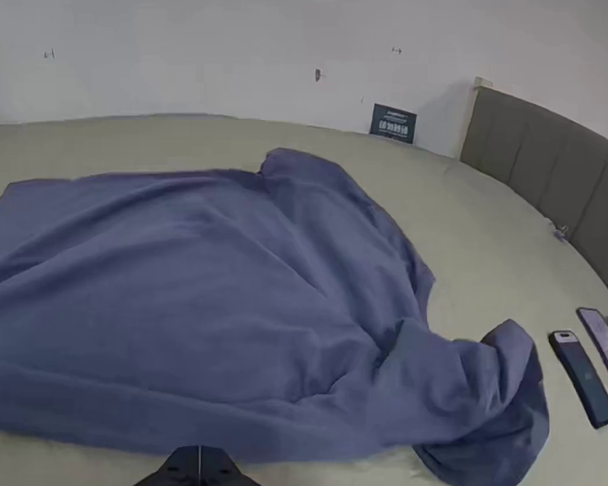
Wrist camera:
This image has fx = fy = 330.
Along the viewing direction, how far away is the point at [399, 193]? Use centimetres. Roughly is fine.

65

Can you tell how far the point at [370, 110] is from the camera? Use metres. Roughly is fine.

1.19

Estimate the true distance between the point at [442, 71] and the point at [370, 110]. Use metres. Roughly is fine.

0.34

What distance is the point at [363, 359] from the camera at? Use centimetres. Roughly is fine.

26

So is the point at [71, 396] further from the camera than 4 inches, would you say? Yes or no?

Yes

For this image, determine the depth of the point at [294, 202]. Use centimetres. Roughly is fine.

46

